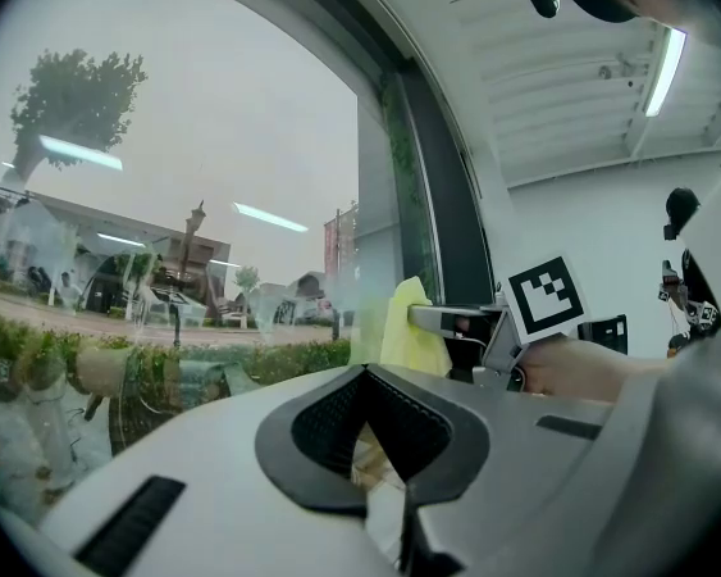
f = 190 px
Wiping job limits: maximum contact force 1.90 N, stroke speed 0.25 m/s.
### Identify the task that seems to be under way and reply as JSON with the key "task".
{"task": "wiping a window with a cloth"}

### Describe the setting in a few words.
indoors, beside a large window

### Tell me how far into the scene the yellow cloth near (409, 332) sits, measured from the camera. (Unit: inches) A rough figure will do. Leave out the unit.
10

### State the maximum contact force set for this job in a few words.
1.90 N

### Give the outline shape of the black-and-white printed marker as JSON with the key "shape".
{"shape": "square"}

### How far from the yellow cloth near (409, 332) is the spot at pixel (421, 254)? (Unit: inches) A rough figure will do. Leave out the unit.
14

